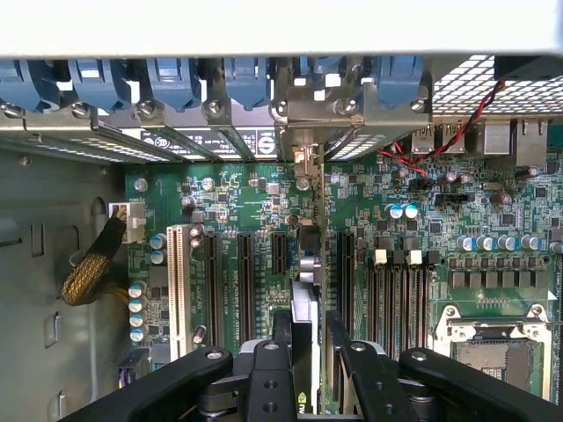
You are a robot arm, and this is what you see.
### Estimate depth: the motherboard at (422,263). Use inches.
8in

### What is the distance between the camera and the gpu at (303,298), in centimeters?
15cm

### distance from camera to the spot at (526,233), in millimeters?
216mm

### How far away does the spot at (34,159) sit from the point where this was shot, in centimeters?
15cm

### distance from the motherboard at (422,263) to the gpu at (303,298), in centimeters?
9cm

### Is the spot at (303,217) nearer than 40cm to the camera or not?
yes

